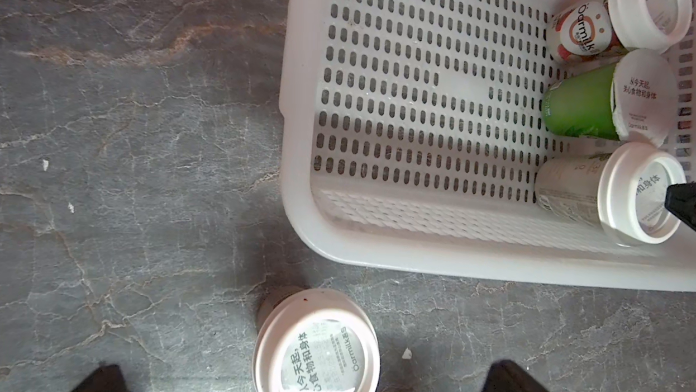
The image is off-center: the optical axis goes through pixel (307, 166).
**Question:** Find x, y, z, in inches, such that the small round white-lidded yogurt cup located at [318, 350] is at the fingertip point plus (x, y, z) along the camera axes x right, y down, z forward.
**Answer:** (0.3, 1.8, 4.7)

